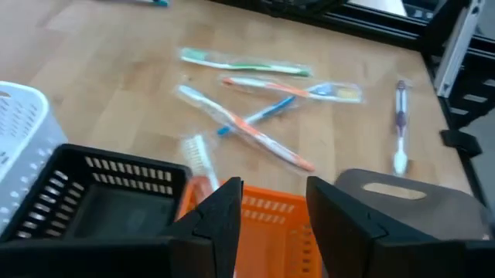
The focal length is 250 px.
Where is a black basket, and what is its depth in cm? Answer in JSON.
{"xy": [105, 194], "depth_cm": 23.8}
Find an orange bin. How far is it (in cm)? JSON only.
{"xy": [277, 251], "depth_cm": 23.7}
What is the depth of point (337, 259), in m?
0.08
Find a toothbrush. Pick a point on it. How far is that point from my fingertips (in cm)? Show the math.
Where the fingertips would meet: at (272, 185), depth ≈ 11.0 cm
Toothbrush: at (193, 96), depth ≈ 31.8 cm
Ahead = object depth − fingertip depth = 31.8 − 11.0 = 20.8 cm
Right of the fingertips ≈ -8.1 cm
Down from the fingertips ≈ -7.6 cm
Distance = √(ahead² + right² + down²) = √(20.8² + (-8.1)² + (-7.6)²) = 23.6 cm
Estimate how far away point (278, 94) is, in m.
0.34
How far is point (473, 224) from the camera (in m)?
0.21
